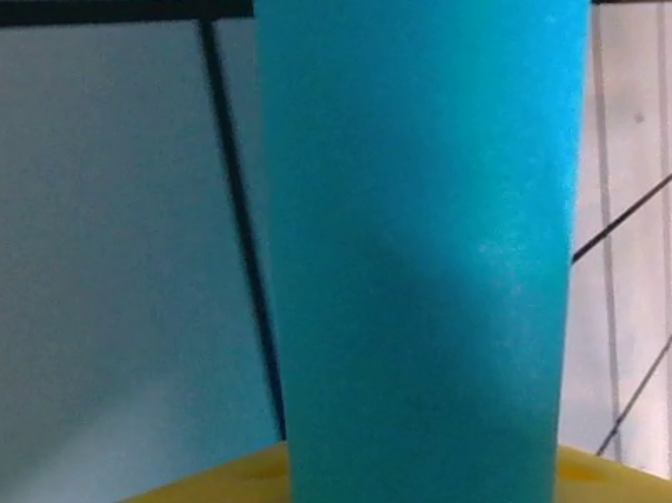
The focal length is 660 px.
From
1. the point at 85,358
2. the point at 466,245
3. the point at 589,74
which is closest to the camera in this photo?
the point at 466,245

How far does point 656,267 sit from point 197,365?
306 millimetres

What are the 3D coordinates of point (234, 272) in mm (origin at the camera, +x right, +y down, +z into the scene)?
(-19, 4, 130)

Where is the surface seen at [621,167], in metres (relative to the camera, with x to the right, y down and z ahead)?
(0.134, -0.039, 0.295)

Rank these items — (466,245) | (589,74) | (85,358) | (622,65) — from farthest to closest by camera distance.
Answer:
(622,65) → (589,74) → (85,358) → (466,245)

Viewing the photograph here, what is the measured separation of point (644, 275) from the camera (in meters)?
0.336

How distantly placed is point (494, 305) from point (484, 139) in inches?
0.54

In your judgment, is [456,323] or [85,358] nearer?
[456,323]

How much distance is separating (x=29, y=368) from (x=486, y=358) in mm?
76

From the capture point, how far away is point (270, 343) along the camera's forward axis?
0.454 feet

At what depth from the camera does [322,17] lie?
4.8 cm

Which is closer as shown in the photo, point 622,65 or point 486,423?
point 486,423

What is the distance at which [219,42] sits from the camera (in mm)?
123

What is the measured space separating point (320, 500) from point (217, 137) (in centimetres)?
8.0

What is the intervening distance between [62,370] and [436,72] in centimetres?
8.3

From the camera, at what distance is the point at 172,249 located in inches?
4.70

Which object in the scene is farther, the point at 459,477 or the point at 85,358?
the point at 85,358

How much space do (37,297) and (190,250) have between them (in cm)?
2.7

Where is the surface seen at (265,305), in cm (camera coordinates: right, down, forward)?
(-1.4, 1.1, 13.7)

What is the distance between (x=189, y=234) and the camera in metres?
0.122

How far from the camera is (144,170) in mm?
114

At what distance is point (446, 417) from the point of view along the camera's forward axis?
5.5 centimetres

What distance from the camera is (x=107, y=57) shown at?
4.23 inches
